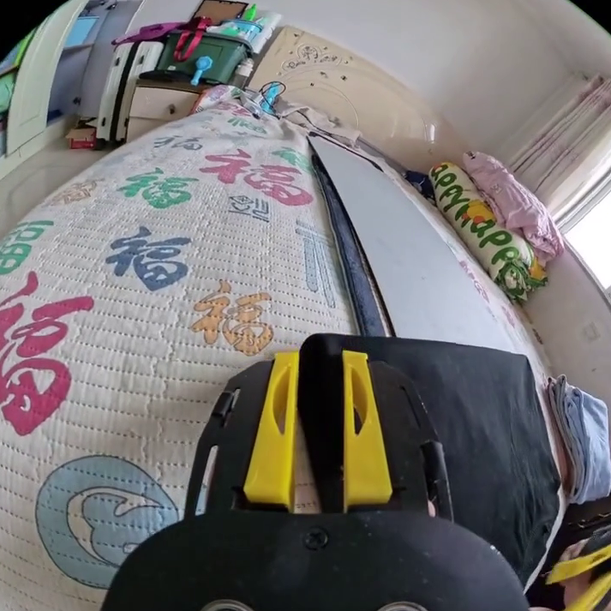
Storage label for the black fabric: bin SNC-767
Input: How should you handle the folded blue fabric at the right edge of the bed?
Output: Grip the whole folded stack gently from the side and keep it level so it doesn't unfold.
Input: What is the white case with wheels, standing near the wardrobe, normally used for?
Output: Carrying belongings when travelling
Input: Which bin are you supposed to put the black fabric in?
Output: Bin SNC-767
Input: Looking from the camera, how much further away is the long grey board at pixel column 404, row 247 than point column 219, row 328?
Output: About 42.9 centimetres further away.
Input: farther from camera: point column 487, row 194 or point column 130, row 238?
Output: The farther one is point column 487, row 194.
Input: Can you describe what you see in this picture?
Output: A gripper with yellow fingers is over a bed with a quilt covered in colourful Chinese characters, with a long pale board and black fabric lying on it and a bolster by the window.
